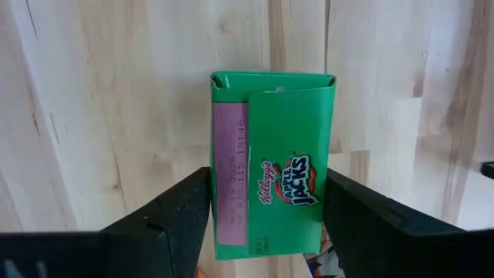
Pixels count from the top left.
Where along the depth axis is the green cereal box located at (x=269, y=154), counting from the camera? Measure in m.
0.088 meters
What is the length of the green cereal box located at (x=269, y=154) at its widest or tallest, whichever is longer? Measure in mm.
70 millimeters
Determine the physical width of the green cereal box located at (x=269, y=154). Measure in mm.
41 millimeters
